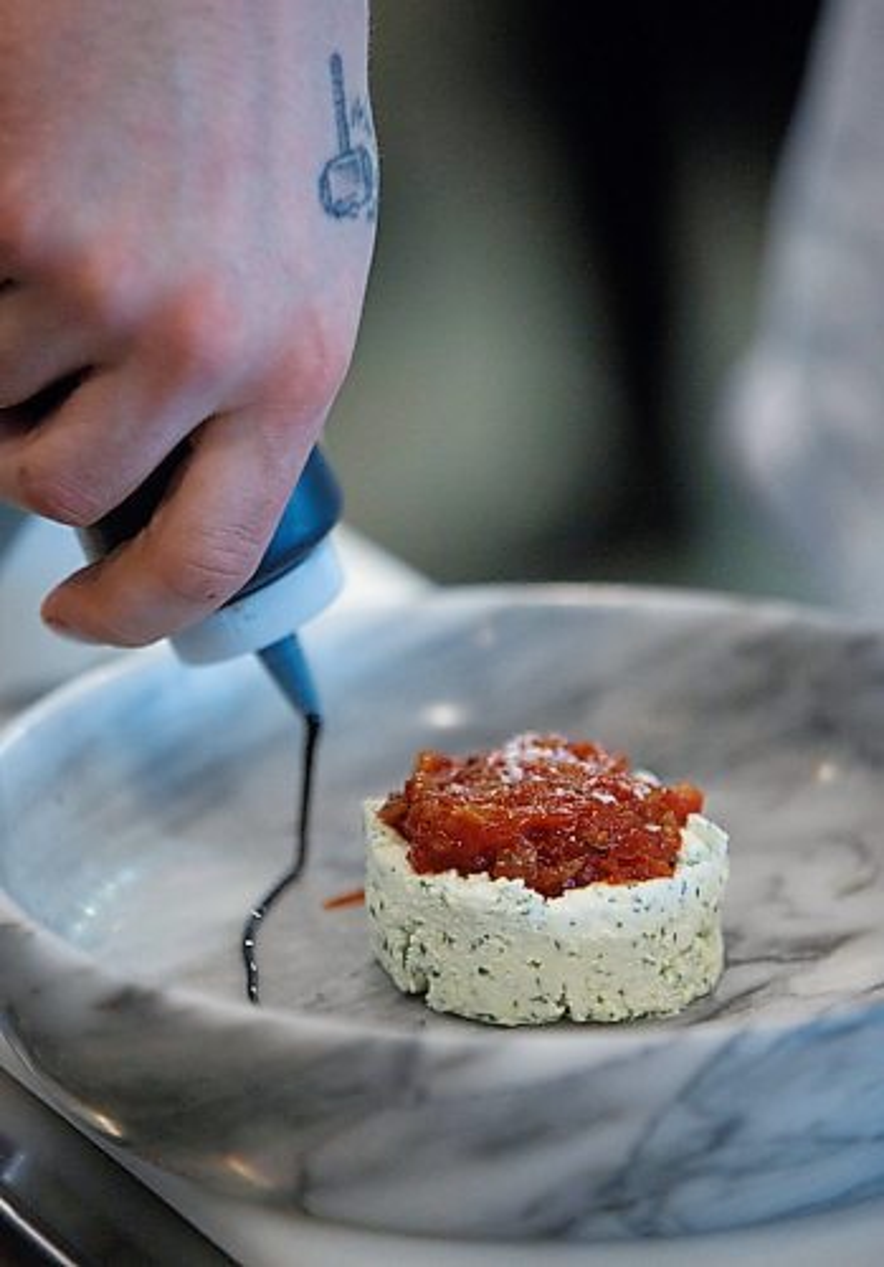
(1) Work out how far the tomato jam is from the camera's viewpoint. (in cm) Just the number.
Solution: 61
(2) Depth to the ricotta round, please. (in cm) Just the number.
Solution: 60
(3) Camera-to-point at (87, 21) range, in cm? Just the number.
Solution: 53
(4) Estimate depth: the point at (363, 176). (in cm) Just the number.
Solution: 58
(5) What distance separates the point at (127, 865) from the camera, in cm? Just the number.
Solution: 68
(6) is the point at (500, 872) further away than 40 cm from cam
Reply YES or NO.
Solution: YES
